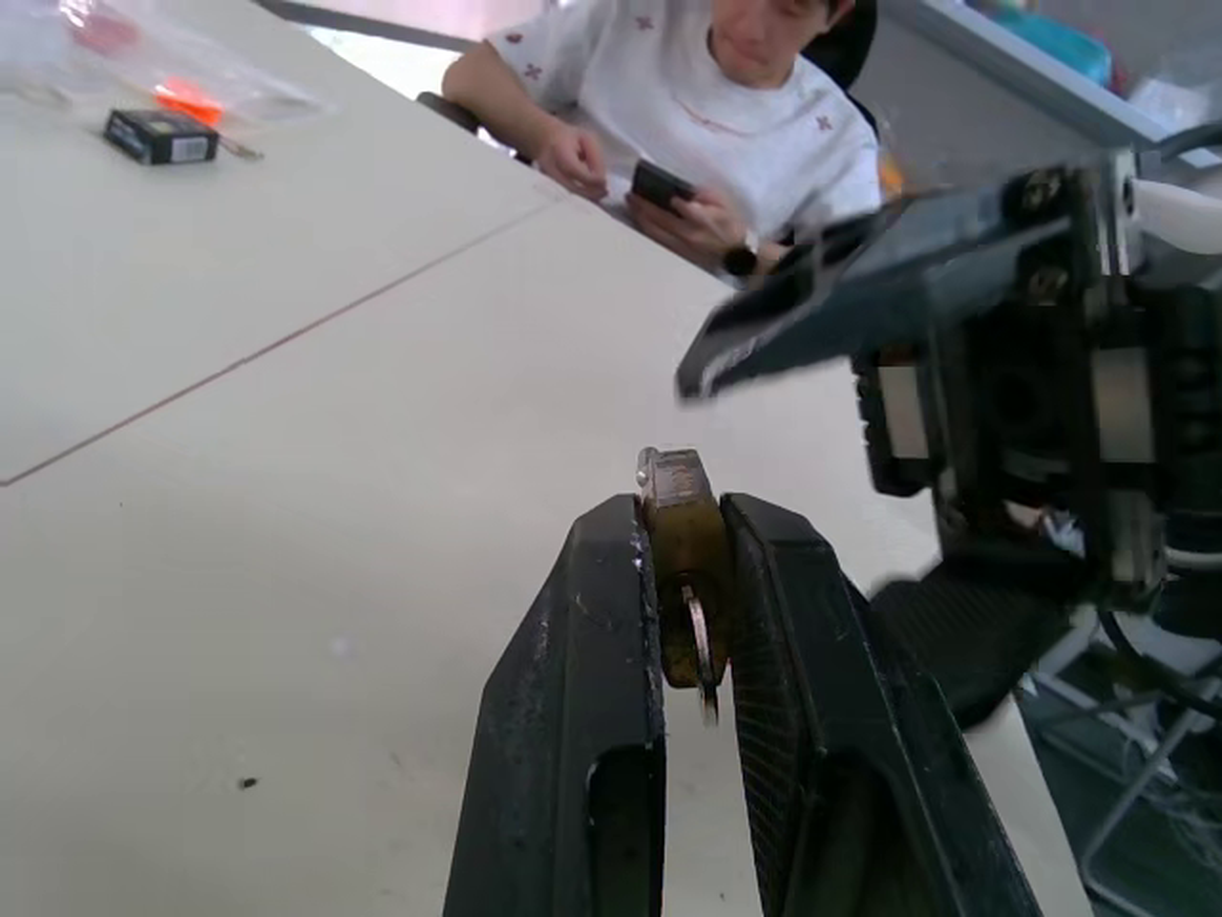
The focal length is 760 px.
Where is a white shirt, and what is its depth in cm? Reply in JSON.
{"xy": [625, 67], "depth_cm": 97.6}
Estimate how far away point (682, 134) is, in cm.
95.6
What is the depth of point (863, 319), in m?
0.113
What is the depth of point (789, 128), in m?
0.953
